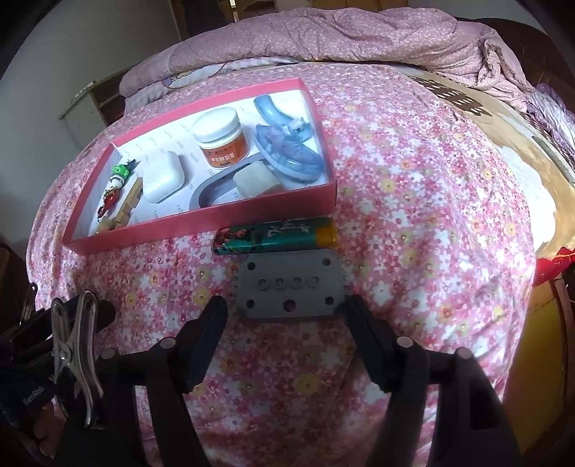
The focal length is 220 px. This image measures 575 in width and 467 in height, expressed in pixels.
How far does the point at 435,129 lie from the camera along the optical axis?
0.615 feet

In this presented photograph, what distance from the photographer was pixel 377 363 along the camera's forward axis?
68mm

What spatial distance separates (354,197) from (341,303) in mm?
78

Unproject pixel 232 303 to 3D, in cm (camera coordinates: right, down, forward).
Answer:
(-3.5, 3.9, 13.4)

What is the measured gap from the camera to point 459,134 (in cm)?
17.9

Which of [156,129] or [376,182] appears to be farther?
[156,129]

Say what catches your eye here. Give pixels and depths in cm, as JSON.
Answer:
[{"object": "white case", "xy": [162, 178], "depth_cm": 16.9}, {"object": "pink box", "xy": [201, 223], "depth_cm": 14.5}, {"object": "orange jar", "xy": [220, 140], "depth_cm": 16.0}, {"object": "green lighter", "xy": [276, 235], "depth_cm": 13.5}]

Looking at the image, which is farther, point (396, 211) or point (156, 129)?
point (156, 129)

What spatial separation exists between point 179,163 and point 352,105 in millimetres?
202

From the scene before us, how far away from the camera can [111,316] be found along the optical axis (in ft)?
0.41

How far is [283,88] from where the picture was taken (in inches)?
8.34

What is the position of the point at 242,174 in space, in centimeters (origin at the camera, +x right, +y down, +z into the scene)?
(-3.2, -4.6, 14.5)

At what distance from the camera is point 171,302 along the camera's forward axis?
0.14m

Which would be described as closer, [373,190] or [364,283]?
[364,283]

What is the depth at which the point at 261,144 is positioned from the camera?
158mm

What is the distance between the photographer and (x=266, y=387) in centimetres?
10.6

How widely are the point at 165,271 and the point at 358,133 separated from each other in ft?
0.69

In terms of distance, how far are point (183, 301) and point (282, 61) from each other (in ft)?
2.60
